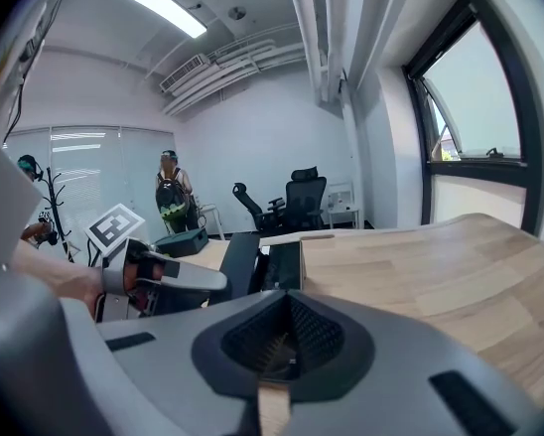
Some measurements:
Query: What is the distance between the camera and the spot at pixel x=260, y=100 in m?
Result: 2.04 m
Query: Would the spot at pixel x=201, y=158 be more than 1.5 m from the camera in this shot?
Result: yes
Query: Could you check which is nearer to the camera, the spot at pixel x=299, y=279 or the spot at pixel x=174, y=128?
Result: the spot at pixel x=299, y=279
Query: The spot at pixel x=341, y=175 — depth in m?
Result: 1.98 m
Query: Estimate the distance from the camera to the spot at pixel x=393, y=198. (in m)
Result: 1.04 m
